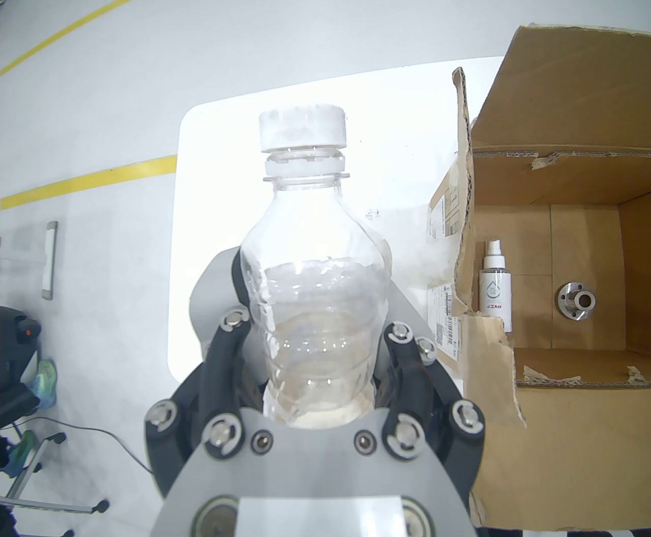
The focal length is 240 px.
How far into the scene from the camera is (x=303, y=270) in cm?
8.9

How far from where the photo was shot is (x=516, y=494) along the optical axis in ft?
0.594

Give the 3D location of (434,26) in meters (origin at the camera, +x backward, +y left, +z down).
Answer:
(-1.049, -0.554, -1.155)

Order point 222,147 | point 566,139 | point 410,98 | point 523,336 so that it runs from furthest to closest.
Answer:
point 222,147, point 410,98, point 523,336, point 566,139

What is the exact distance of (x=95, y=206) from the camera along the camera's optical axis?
1.330 metres

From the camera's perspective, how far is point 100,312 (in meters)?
1.250

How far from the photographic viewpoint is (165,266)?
119.5 cm

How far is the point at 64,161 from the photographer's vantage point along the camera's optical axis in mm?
1427

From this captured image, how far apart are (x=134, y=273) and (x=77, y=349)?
566 millimetres

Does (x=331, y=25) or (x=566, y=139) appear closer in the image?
(x=566, y=139)

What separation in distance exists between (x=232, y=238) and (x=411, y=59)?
1.231 metres

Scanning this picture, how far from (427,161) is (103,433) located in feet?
6.061

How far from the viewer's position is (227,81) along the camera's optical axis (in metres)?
1.228

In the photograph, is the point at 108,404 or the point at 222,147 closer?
the point at 222,147

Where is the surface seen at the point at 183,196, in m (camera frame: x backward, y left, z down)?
(-0.498, 0.277, -0.157)

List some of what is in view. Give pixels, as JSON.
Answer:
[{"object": "clear water bottle", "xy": [309, 284]}]

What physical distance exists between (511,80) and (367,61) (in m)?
1.253

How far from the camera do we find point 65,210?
1381mm
